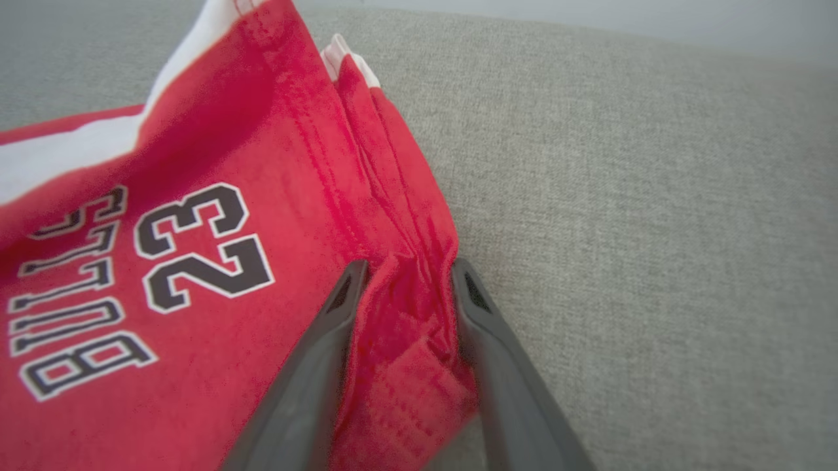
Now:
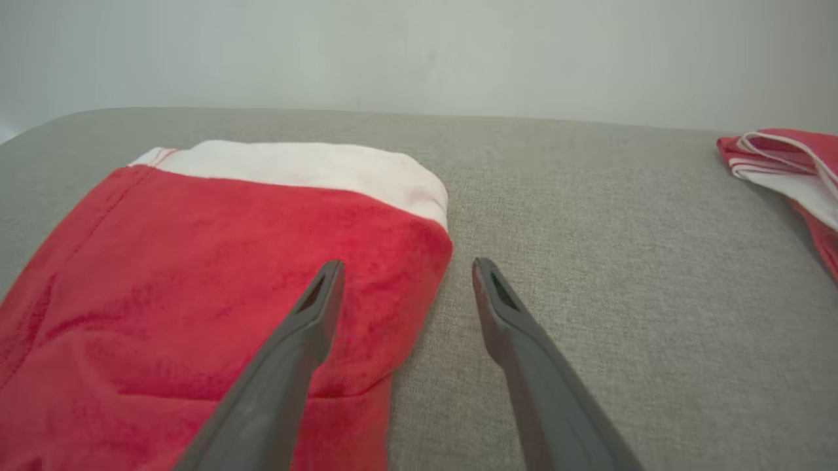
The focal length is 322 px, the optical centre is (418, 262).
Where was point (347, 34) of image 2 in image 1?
out of view
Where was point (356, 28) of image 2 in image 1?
out of view
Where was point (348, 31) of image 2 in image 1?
out of view
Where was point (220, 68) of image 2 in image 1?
out of view
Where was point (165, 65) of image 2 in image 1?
out of view
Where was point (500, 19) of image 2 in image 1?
out of view
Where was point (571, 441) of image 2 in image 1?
on the gripper
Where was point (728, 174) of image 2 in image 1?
out of view
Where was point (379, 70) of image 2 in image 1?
out of view
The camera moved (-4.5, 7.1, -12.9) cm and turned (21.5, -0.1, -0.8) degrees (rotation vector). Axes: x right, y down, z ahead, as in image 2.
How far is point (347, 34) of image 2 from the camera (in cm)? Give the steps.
Same point in image 1: out of view, so can't triangulate
Estimated depth ≈ 42.9 cm
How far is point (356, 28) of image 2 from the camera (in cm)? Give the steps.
Same point in image 1: out of view, so can't triangulate
Estimated depth ≈ 42.1 cm
